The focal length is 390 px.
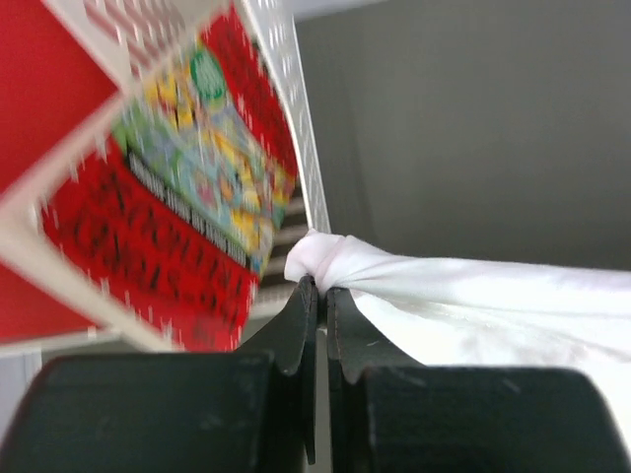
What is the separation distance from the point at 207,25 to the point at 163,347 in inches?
7.12

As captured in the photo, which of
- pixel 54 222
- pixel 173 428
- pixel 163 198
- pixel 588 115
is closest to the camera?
pixel 173 428

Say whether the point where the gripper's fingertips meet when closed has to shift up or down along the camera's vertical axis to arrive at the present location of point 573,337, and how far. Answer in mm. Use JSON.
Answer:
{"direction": "down", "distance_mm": 21}

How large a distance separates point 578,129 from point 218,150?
28.0 cm

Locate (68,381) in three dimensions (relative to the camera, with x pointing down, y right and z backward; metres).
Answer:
(0.013, -0.022, -0.033)

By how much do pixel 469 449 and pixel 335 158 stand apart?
315 mm

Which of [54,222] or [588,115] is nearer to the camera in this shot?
[54,222]

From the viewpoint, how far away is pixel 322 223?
311 millimetres

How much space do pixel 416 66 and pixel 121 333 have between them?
0.300 m

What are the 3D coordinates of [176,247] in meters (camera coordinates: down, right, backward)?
(0.005, -0.071, -0.191)

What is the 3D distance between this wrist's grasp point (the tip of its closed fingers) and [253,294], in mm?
103

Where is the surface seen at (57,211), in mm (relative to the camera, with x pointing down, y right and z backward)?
(-9, -95, -137)

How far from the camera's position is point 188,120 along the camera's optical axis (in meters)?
0.203

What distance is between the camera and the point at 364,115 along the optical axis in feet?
1.088

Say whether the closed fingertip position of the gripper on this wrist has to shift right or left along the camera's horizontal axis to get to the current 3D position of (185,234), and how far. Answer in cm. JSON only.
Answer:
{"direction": "left", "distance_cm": 7.0}

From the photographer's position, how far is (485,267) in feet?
0.454

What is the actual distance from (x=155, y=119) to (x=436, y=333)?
159 millimetres

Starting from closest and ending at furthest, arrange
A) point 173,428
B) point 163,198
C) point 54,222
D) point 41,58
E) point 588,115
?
point 173,428 < point 54,222 < point 163,198 < point 41,58 < point 588,115

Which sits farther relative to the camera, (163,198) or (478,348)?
(163,198)

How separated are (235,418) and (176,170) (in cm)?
18.2

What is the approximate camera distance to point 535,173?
30.7 centimetres

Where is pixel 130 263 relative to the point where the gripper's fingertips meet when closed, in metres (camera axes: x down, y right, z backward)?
(-0.008, -0.083, -0.017)

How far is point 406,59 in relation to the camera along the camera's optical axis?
330 mm

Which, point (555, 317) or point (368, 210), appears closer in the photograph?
point (555, 317)

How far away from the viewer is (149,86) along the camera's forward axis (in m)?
0.181

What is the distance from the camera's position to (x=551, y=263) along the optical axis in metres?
0.300

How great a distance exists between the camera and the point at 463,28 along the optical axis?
0.325 meters
